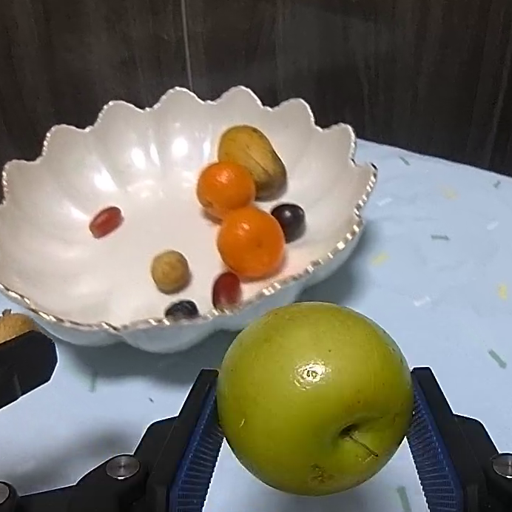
If you read the image row by row starting at the bottom edge, which of the green apple or the small dark round fruit at (x=288, y=215) comes up first?
A. the small dark round fruit
B. the green apple
B. the green apple

If the image is revealed gradually from the bottom up, which of the small dark round fruit at (x=288, y=215) or the green apple appears first?
A. the green apple
B. the small dark round fruit
A. the green apple

